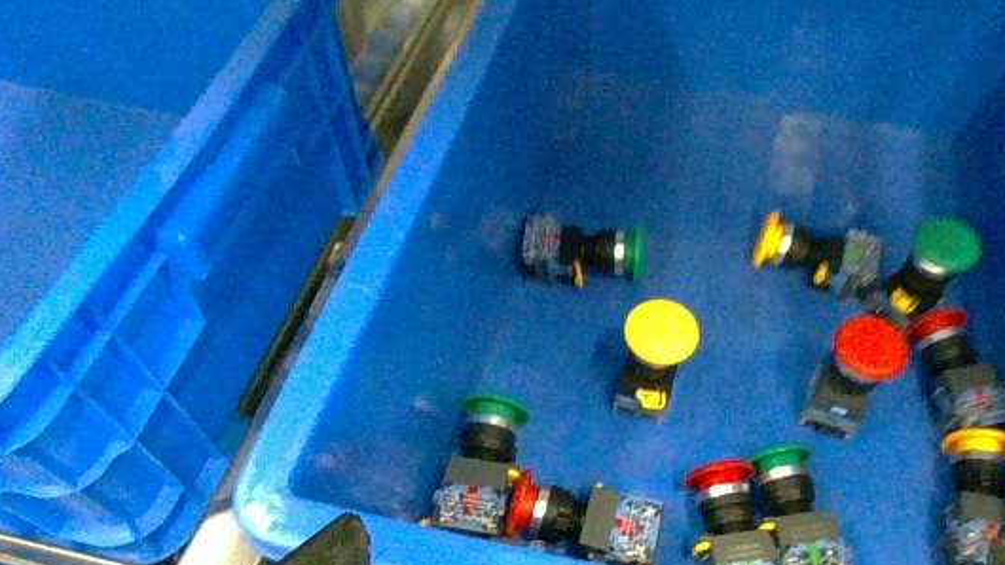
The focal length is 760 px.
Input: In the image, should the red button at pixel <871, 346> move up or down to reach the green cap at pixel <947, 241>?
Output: up
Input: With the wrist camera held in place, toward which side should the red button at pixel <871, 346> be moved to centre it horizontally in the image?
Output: left
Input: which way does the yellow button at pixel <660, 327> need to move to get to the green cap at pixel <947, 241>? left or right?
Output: right
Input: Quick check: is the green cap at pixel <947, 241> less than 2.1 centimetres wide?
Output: no
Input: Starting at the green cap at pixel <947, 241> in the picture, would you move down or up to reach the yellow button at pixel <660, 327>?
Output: down
